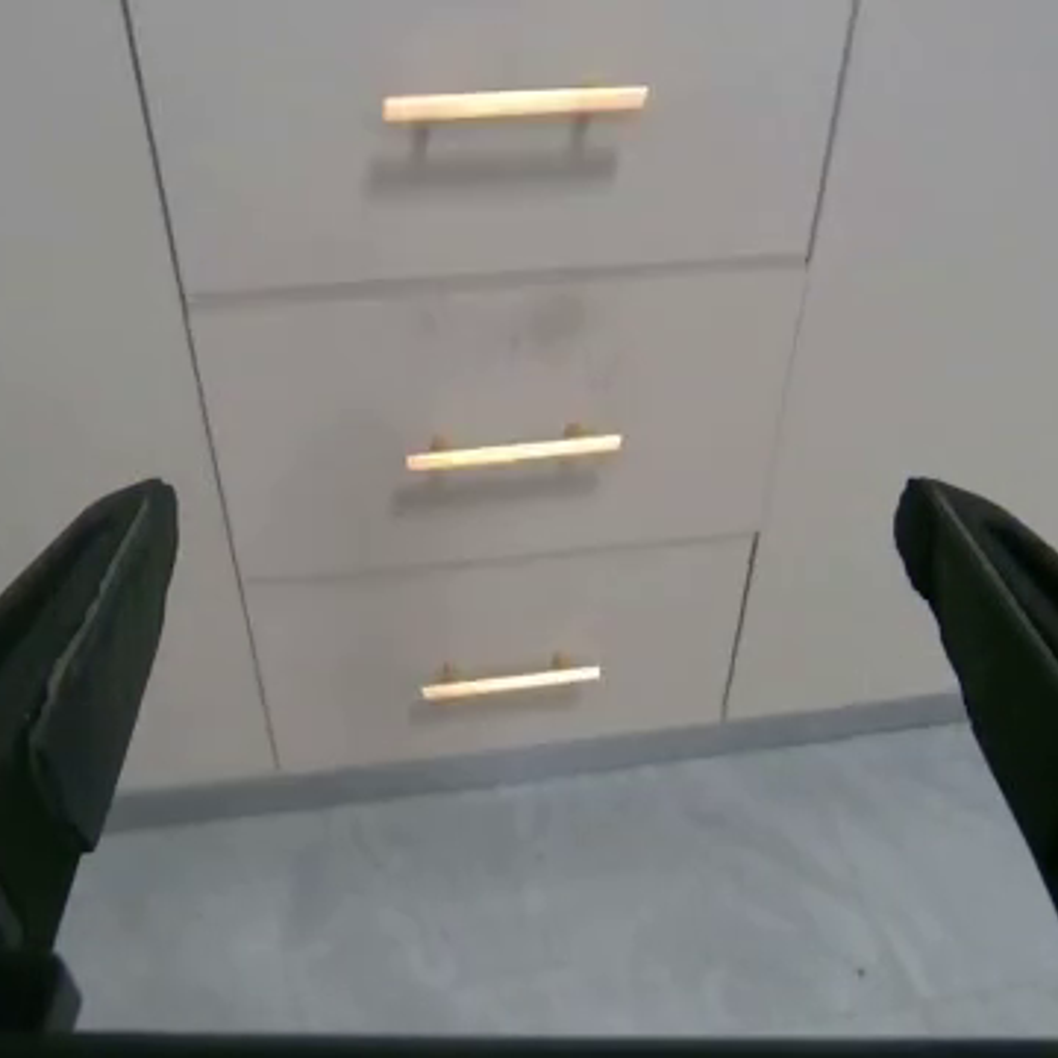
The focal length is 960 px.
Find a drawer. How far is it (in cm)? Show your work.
Location: (321, 195)
Edge pixels: (160, 146), (824, 146)
Span in pixels = 824 - 160 = 664 px
Real span: about 39.6 cm
Distance = focal length * real span / span in pixels = 960 * 39.6 / 664 = 57.3 cm
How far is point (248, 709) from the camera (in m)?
0.77
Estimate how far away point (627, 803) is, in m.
0.90
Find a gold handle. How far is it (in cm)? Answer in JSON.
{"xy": [545, 101], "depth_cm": 54.1}
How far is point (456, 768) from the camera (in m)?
0.90
